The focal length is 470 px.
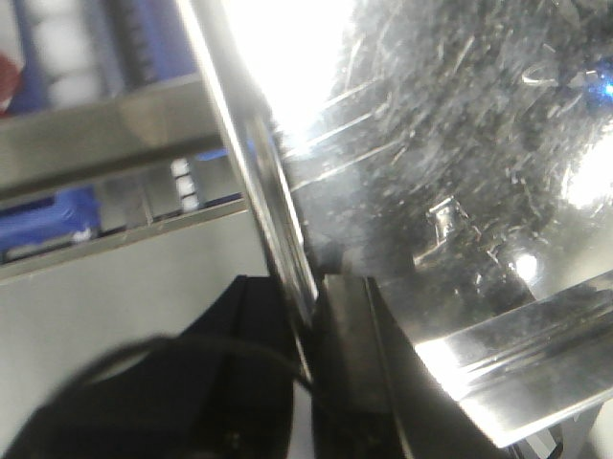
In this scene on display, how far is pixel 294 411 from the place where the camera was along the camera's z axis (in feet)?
0.281

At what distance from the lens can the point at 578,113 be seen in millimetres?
164

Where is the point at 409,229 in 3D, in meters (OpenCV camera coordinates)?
(0.039, 0.007, 0.160)

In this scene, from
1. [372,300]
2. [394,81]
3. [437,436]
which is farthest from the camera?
[394,81]

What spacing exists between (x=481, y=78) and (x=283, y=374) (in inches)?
4.59

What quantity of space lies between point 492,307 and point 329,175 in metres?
0.084

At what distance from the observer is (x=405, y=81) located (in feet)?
0.480

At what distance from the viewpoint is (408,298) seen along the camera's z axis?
0.170m

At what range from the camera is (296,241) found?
140 millimetres

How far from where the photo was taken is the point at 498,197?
165 mm

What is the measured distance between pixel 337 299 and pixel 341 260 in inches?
1.92

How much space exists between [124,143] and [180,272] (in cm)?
82.1

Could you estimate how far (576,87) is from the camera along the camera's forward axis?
0.160 meters

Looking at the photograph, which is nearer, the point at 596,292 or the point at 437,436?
the point at 437,436

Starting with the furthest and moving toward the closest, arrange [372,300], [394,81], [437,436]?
[394,81] > [372,300] > [437,436]

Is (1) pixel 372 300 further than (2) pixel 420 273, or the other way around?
(2) pixel 420 273

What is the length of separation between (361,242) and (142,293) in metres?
0.882

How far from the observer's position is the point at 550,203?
171 mm

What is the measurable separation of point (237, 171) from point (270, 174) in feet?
0.073

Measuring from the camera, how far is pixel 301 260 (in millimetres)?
129

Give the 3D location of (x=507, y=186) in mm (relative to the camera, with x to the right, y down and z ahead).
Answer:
(73, -7, 165)

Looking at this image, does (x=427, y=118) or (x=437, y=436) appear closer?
(x=437, y=436)

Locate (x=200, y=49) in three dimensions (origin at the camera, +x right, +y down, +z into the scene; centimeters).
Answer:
(-2.4, -4.1, 12.2)
